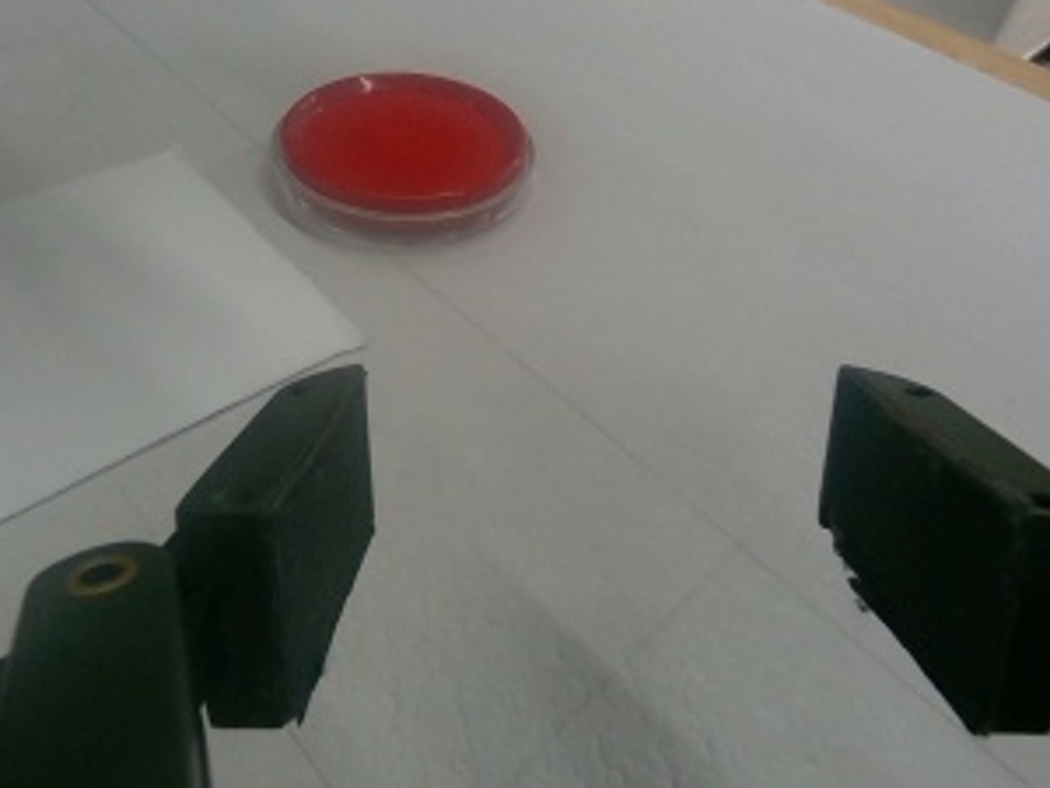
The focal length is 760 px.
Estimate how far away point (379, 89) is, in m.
0.252
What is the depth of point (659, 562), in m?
0.160
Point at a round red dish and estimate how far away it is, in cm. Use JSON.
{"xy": [400, 145], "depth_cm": 23.3}
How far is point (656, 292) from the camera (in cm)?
21.8
